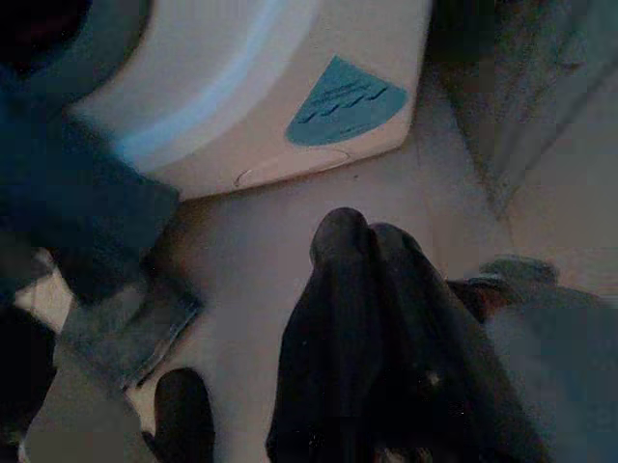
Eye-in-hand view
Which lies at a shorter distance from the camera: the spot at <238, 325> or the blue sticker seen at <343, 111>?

The blue sticker seen at <343, 111>.

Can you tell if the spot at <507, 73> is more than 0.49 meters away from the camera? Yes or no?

No.

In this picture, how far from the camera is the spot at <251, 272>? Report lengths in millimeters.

521 millimeters.

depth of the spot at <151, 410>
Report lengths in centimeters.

49.8 centimeters.

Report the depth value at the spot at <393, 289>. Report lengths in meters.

0.066 meters.

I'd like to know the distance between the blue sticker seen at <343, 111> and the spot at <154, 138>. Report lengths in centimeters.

14.1 centimeters.

